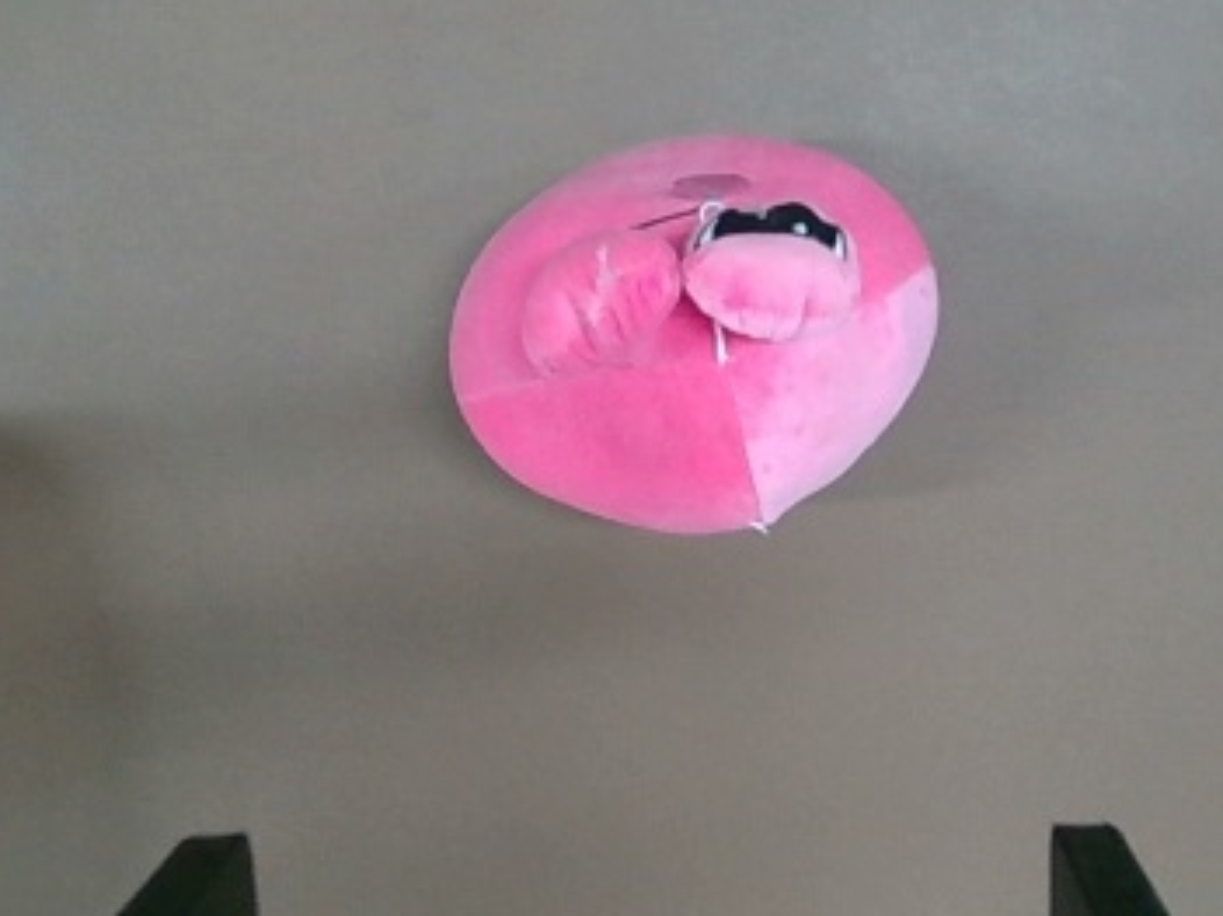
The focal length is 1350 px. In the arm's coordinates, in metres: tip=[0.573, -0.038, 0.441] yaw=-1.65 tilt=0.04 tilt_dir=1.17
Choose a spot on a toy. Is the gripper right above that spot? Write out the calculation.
Toy: pixel (691, 325)
Where the gripper would land: (732, 449)
Offset right in the image ≈ -0.012 m
Offset up in the image ≈ 0.043 m
Image right, in the arm's axes = (cos(yaw), sin(yaw)) = (cos(-1.65), sin(-1.65)) = (-0.079, -0.997)
Image up, in the arm's axes = (-sin(yaw), cos(yaw)) = (0.997, -0.079)
Move = offset right * image right + offset up * image up = -0.012 * (-0.079, -0.997) + 0.043 * (0.997, -0.079) = (0.044, 0.009) m
Target = tip + move = (0.573, -0.038) + (0.044, 0.009) = (0.617, -0.029) m
Distance to move = sqrt(0.044^2 + 0.009^2) = 0.045 m
Lined up (within 0.02 m)? 0.045 >= 0.02, so no
